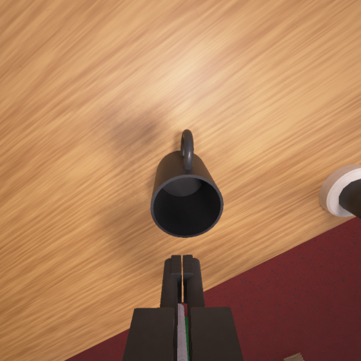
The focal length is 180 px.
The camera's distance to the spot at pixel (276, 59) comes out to 22.9 centimeters.
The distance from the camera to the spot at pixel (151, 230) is 32.0 centimeters.
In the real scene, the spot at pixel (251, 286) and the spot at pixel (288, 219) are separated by 138.4 centimeters, point to point.
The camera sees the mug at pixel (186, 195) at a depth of 29.3 centimeters.
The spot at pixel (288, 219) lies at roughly 32.9 centimeters from the camera.
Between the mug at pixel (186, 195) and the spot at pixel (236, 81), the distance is 17.5 centimeters.
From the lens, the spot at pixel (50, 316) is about 39.4 centimeters away.
